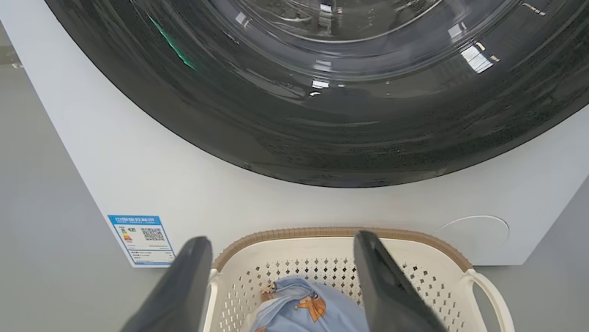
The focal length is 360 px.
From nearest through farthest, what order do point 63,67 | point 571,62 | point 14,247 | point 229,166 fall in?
point 571,62 < point 63,67 < point 229,166 < point 14,247

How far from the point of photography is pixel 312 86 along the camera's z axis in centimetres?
31.7

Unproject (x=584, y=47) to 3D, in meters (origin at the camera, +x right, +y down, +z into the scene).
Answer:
(0.209, -0.086, 0.259)

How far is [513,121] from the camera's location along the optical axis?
0.975 ft

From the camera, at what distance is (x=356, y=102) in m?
0.313

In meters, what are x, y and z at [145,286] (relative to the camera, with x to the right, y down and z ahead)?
(-0.208, 0.168, 0.497)

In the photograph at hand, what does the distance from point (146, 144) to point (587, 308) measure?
586 millimetres

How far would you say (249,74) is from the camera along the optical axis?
30.3 cm

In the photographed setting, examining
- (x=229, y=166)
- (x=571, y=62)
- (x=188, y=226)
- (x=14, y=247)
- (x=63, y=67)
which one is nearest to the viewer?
(x=571, y=62)

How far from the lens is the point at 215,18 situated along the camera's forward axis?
0.955 feet

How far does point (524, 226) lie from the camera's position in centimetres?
45.1

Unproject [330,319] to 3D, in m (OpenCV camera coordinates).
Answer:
(0.039, 0.169, 0.391)

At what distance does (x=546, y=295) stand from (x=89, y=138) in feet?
1.957

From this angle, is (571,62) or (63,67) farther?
(63,67)

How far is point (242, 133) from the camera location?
319 millimetres

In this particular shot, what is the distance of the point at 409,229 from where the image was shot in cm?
44.9

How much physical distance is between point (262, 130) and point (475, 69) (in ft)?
0.591

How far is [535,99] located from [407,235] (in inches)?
7.51

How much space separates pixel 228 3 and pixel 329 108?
0.118 metres

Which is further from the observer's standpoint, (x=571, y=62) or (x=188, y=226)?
(x=188, y=226)

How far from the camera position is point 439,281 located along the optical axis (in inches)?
15.71

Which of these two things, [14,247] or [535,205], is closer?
[535,205]

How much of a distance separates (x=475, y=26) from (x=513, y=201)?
22.8 cm
